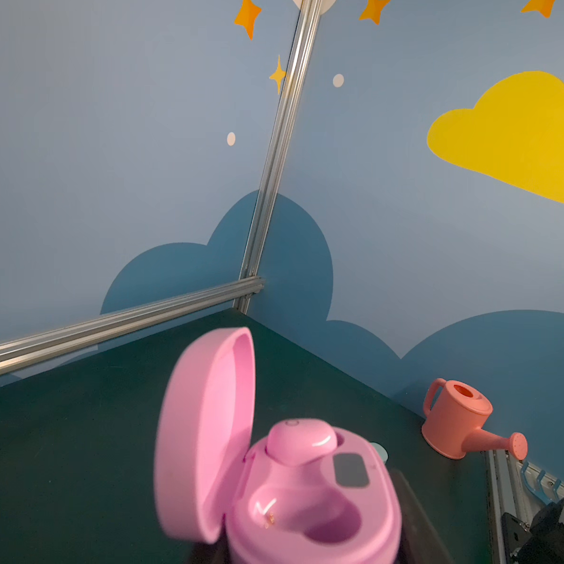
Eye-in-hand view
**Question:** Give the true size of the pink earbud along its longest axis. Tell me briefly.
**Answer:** Around 1.9 cm long.

